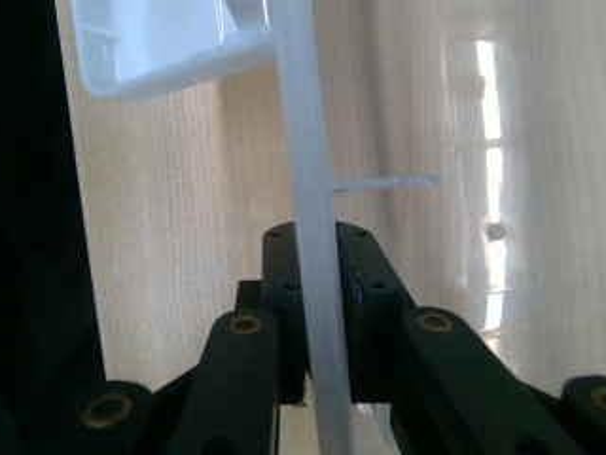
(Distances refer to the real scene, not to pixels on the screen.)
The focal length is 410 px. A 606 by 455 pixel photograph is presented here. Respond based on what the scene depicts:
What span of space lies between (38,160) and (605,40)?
0.232m

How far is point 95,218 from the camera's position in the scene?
0.508ft

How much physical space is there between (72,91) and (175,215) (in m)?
0.061

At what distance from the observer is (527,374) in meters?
0.166

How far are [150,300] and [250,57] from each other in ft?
0.376

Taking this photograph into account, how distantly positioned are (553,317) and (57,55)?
0.234 m

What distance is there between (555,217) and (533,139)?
3.1cm

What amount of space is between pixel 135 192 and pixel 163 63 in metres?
0.087

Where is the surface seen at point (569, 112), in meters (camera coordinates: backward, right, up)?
(-0.158, 0.099, 0.043)

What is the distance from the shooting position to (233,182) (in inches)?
6.14

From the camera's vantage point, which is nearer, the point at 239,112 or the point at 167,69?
the point at 167,69

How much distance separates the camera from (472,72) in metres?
0.156

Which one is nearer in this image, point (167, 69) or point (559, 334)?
point (167, 69)

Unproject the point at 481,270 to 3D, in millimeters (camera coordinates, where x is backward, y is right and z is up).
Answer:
(-162, 68, -16)

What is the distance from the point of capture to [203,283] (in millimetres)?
159

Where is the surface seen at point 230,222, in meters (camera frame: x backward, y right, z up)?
(-0.157, -0.028, 0.002)

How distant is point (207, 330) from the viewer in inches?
6.30

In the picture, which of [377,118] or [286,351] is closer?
[286,351]

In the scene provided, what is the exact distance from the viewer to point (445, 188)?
0.521 ft

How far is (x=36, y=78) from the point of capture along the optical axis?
0.174m

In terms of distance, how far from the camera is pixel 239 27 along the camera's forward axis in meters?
0.069
